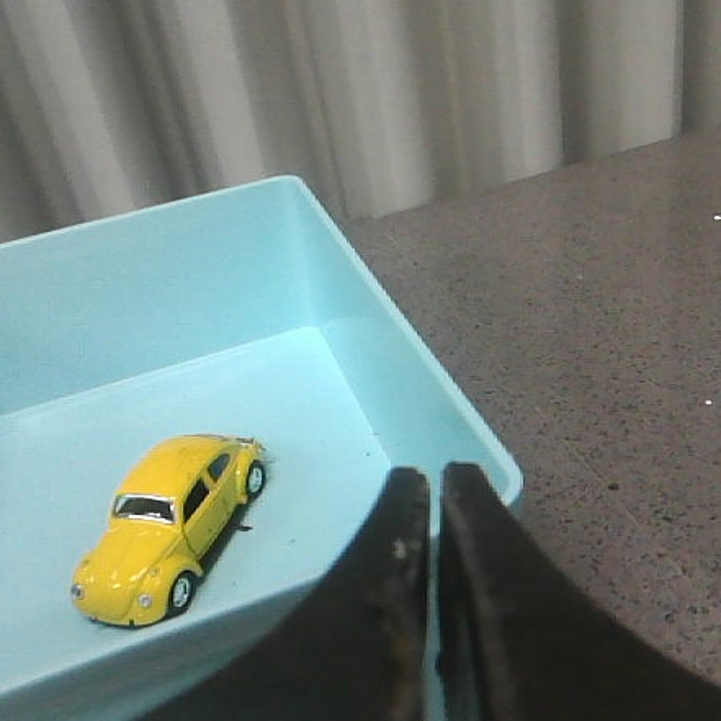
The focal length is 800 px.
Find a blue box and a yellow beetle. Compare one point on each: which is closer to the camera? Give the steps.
Blue box: pixel (224, 313), depth ≈ 49.4 cm
Yellow beetle: pixel (177, 497), depth ≈ 33.7 cm
Compare the depths: 33.7 < 49.4
Closer to the camera: yellow beetle
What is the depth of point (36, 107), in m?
0.594
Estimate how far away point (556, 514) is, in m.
0.362
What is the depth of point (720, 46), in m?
0.719
